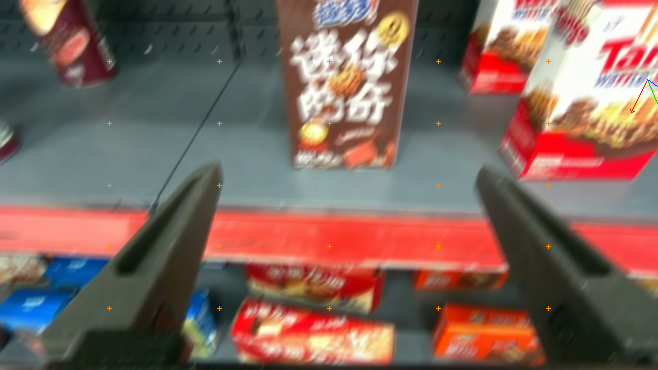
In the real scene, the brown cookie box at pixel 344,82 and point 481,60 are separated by 19.2 centimetres, point to point.
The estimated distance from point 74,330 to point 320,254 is 18.8 centimetres.
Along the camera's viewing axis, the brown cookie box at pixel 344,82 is 21.8 centimetres out.
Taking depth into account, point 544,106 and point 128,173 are 31.9 centimetres apart.
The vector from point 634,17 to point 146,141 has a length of 36.8 centimetres.
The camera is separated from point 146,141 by 31.6 centimetres.
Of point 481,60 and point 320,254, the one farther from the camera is point 481,60.
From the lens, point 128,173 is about 28.0 centimetres away.
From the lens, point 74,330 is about 6.0 centimetres away.
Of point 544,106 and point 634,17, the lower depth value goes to point 634,17.
